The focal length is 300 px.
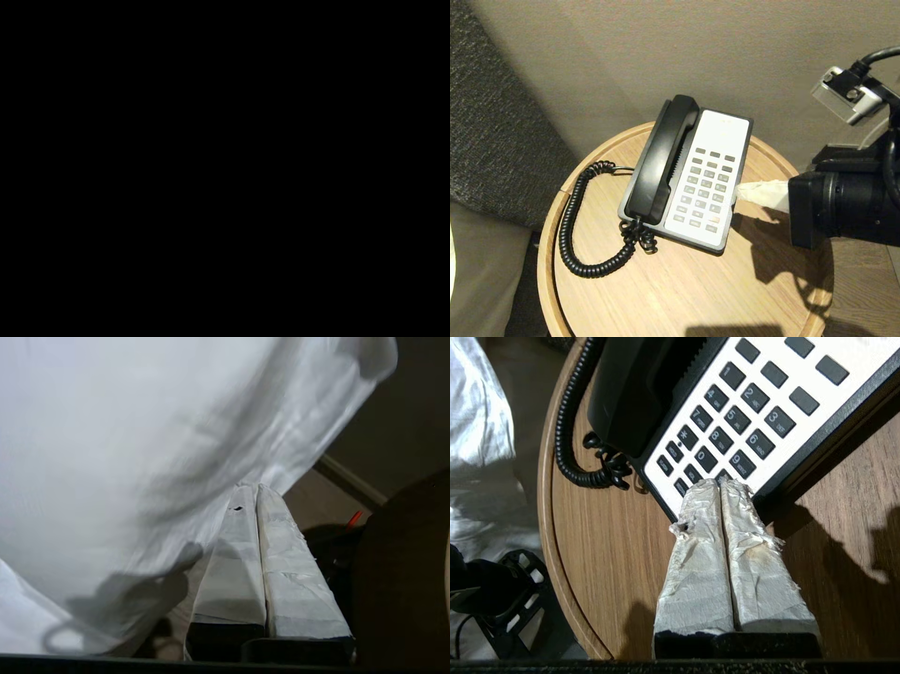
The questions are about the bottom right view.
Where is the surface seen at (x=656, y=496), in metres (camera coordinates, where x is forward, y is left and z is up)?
(0.217, 0.013, 0.006)

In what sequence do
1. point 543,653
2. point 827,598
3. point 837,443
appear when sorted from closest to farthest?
point 837,443 → point 827,598 → point 543,653

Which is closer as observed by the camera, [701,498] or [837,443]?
[701,498]

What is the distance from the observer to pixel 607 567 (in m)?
0.293

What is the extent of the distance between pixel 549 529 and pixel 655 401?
0.222 metres

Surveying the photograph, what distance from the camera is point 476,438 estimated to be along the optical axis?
17.91 inches

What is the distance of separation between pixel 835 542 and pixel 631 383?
0.154 meters

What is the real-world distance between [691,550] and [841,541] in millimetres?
129

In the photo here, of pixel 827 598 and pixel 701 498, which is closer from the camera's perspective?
pixel 701 498

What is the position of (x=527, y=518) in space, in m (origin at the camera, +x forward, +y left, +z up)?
(0.614, 0.295, -0.027)

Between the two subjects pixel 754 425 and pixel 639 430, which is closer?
pixel 754 425

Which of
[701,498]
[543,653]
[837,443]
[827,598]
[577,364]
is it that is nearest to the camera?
[701,498]

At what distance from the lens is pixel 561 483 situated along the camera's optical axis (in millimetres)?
343

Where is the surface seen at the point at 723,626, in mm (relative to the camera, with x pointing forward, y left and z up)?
(67, -11, -28)

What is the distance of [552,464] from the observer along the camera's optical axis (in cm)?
35.3

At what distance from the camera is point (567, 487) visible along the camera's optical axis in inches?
13.26

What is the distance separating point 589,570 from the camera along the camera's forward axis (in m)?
0.307

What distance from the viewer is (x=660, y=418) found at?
0.203 meters

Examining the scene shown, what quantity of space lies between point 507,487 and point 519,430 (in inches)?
4.19

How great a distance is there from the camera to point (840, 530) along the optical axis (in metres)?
0.173

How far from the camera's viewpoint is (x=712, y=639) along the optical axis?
6.5 centimetres

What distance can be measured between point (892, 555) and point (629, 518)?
0.661 ft
